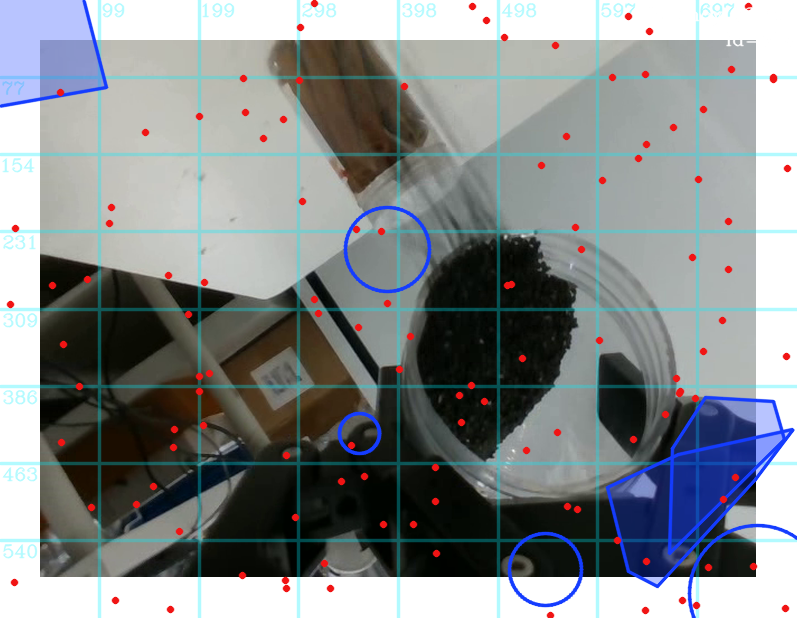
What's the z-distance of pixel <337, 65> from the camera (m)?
0.388
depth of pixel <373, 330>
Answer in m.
1.226
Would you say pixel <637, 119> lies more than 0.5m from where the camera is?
yes
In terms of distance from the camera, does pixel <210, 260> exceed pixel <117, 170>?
yes
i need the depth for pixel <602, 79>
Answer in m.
1.050
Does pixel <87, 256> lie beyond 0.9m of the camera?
no
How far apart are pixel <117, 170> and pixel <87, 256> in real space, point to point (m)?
0.099
